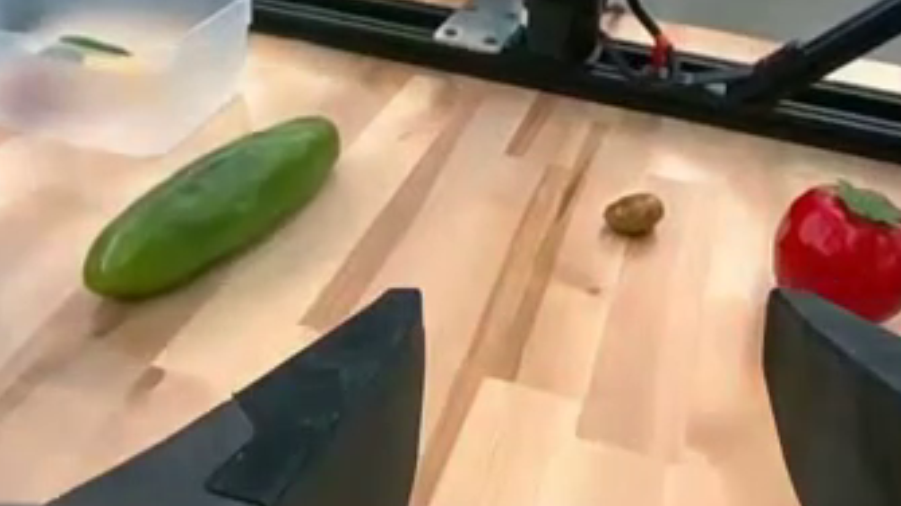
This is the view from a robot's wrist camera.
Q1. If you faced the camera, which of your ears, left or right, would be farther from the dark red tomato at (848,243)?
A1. Right

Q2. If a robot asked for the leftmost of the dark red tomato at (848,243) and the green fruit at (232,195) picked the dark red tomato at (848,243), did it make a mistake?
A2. Yes

